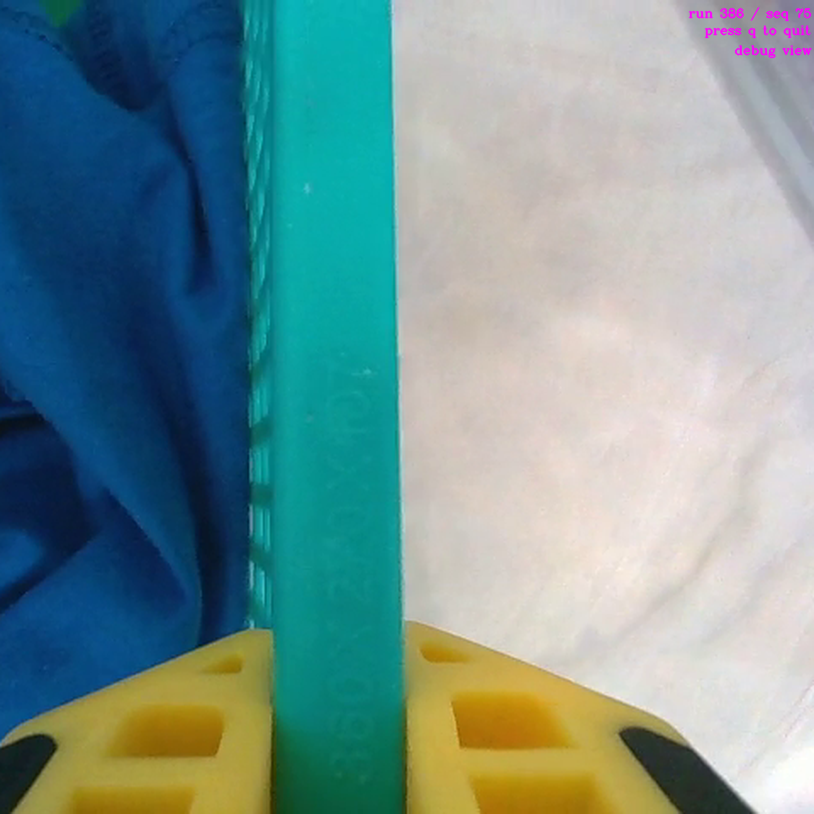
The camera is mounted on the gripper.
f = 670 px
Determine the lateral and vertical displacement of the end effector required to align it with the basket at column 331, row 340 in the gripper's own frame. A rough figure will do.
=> Left: 0 cm, up: 5 cm.
